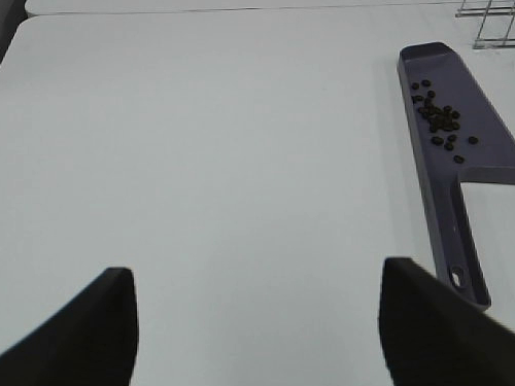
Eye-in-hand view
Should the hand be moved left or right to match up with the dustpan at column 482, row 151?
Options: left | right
right
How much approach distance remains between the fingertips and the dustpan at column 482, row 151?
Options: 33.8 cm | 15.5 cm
33.8 cm
